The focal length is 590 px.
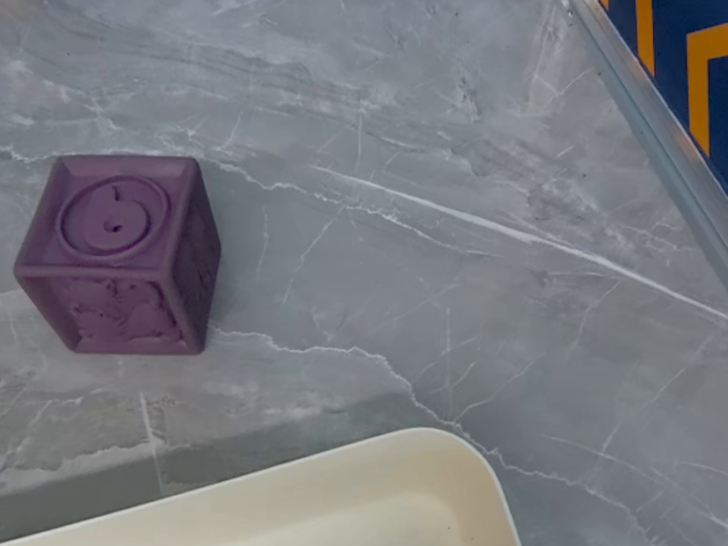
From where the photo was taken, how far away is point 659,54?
0.435m

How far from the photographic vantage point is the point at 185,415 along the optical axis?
0.247 m

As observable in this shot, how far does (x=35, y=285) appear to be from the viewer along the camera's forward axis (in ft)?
0.743

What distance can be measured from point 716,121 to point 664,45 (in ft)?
0.252

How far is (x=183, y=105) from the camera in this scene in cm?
34.8

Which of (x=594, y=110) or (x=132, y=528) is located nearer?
(x=132, y=528)

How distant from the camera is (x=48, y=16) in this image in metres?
0.391

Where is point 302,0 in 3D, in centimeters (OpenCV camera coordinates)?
(-3.9, -16.9, 40.8)

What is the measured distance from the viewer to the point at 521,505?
0.740 feet

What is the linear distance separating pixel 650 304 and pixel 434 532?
0.487ft

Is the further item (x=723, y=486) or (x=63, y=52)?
(x=63, y=52)

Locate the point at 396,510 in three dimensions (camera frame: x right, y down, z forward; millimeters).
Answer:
(13, 85, 223)

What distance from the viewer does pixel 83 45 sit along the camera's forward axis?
0.377m

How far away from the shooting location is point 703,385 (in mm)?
253

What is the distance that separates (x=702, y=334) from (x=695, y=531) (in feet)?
0.292

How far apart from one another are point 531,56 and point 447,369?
0.222 m

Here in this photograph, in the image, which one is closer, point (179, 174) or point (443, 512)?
point (443, 512)

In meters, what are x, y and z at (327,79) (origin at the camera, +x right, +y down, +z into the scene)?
(-0.020, -0.108, 0.364)

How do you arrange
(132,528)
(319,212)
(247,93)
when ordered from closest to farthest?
(132,528) < (319,212) < (247,93)

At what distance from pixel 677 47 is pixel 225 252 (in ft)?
1.144

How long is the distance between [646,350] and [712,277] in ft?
0.199

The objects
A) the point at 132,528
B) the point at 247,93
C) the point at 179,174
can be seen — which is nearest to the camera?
the point at 132,528

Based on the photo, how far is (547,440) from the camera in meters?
0.240
